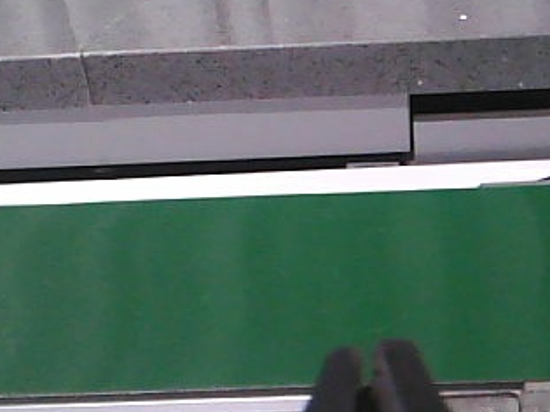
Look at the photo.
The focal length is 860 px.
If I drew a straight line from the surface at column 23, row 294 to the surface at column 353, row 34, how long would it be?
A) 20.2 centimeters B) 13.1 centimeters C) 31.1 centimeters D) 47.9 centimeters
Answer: C) 31.1 centimeters
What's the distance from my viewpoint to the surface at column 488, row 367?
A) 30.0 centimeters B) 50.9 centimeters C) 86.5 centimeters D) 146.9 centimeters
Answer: A) 30.0 centimeters
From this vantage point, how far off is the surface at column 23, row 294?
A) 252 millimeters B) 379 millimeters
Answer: B) 379 millimeters
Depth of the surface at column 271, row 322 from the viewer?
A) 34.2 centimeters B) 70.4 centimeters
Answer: A) 34.2 centimeters
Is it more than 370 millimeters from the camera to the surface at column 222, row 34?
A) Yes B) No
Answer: A) Yes
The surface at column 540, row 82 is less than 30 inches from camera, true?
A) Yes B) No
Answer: A) Yes
